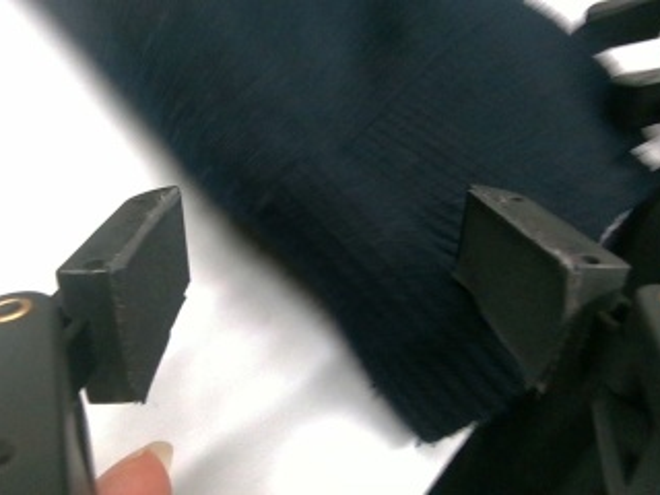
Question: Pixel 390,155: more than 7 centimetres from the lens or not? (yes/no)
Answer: Yes.

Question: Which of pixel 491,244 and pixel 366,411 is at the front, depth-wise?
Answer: pixel 491,244

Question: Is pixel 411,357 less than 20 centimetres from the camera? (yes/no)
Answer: Yes.

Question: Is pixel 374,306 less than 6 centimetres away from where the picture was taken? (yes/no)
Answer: No.

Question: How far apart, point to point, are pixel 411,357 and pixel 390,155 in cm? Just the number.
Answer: 6.9

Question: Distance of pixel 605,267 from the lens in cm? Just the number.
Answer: 7.8

